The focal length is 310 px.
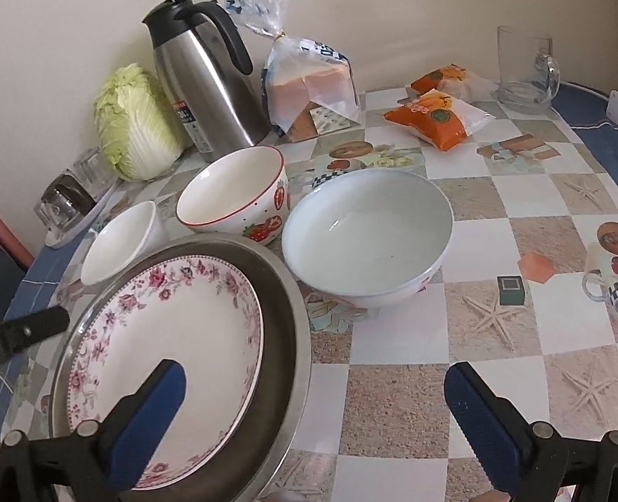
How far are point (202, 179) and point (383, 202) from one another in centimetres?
19.5

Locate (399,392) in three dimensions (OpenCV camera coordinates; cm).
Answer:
(5.6, 8.7, 17.4)

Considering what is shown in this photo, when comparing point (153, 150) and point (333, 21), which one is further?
point (153, 150)

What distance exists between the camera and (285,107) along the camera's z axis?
1.188 feet

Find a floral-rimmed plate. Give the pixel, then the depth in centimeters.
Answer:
[174, 344], 22.1 centimeters

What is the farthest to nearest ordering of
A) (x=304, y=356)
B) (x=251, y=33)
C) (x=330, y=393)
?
(x=251, y=33) > (x=330, y=393) > (x=304, y=356)

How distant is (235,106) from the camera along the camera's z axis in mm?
420

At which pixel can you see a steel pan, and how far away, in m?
(290, 334), 0.166 m

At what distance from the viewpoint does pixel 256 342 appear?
18.0cm

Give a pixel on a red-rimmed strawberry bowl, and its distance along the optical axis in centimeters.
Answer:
(236,192), 34.0 centimeters

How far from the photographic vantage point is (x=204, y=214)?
1.020 ft

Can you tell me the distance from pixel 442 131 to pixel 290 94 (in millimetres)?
185

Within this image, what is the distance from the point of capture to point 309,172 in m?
0.357

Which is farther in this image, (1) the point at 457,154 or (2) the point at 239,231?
(1) the point at 457,154

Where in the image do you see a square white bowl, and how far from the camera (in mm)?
[123, 239], 340 mm

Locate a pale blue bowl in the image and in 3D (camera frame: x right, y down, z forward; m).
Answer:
[373, 234], at (0.049, -0.013, 0.233)

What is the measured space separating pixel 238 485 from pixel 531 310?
212mm

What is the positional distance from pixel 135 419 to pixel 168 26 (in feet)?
1.528

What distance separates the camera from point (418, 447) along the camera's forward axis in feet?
0.482

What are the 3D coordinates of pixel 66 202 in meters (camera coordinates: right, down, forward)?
(-0.520, -0.114, 0.514)

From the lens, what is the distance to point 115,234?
33.3 centimetres

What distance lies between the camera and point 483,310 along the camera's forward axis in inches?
7.43

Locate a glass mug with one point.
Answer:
(524, 66)
